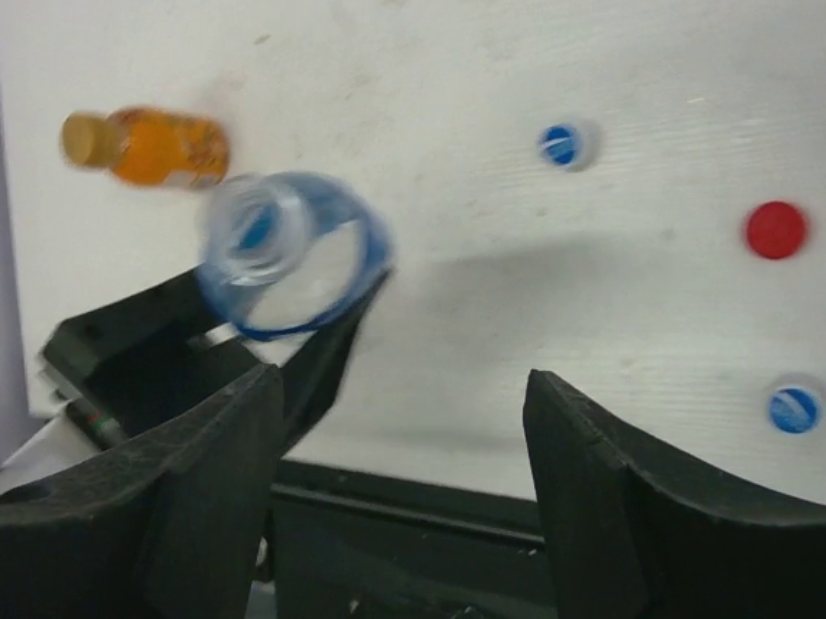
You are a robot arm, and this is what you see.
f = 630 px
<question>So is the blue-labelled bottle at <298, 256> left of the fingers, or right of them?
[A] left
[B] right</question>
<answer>A</answer>
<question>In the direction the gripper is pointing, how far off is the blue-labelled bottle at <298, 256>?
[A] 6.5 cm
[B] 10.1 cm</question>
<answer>A</answer>
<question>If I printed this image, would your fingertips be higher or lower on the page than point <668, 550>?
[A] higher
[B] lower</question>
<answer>A</answer>
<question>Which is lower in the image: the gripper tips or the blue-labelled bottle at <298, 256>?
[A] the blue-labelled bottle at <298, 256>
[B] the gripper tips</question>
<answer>B</answer>
